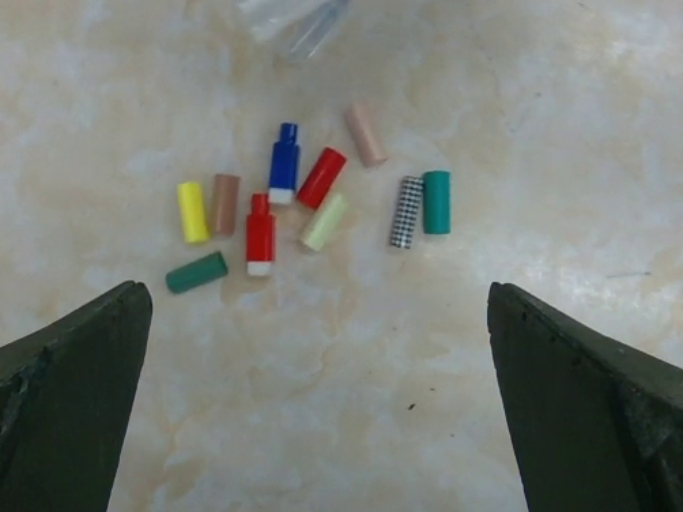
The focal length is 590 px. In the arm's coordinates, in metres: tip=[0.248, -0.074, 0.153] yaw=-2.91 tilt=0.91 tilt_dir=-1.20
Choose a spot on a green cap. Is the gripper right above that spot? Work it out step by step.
Green cap: at (204, 268)
Going straight down, the gripper lands at: (371, 273)
Gap right in the image ≈ -0.082 m
Gap up in the image ≈ 0.002 m
Image right, in the arm's axes = (cos(yaw), sin(yaw)) = (cos(-2.91), sin(-2.91)) = (-0.973, -0.230)
Image up, in the arm's axes = (-sin(yaw), cos(yaw)) = (0.230, -0.973)
Move = gap right × image right + gap up × image up = -0.082 × (-0.973, -0.230) + 0.002 × (0.230, -0.973) = (0.080, 0.017) m
New position = tip + move = (0.248, -0.074) + (0.080, 0.017) = (0.328, -0.057) m
Distance to move = √(0.080² + 0.017²) = 0.082 m
Lined up (within 0.02 m)? 0.082 ≥ 0.02, so no
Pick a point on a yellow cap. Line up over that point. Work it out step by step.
Yellow cap: at (193, 217)
Going straight down, the gripper lands at: (371, 273)
Gap right in the image ≈ -0.088 m
Gap up in the image ≈ 0.028 m
Image right, in the arm's axes = (cos(yaw), sin(yaw)) = (cos(-2.91), sin(-2.91)) = (-0.973, -0.230)
Image up, in the arm's axes = (-sin(yaw), cos(yaw)) = (0.230, -0.973)
Move = gap right × image right + gap up × image up = -0.088 × (-0.973, -0.230) + 0.028 × (0.230, -0.973) = (0.092, -0.007) m
New position = tip + move = (0.248, -0.074) + (0.092, -0.007) = (0.340, -0.081) m
Distance to move = √(0.092² + (-0.007)²) = 0.092 m
Lined up already (within 0.02 m)? 0.092 ≥ 0.02, so no
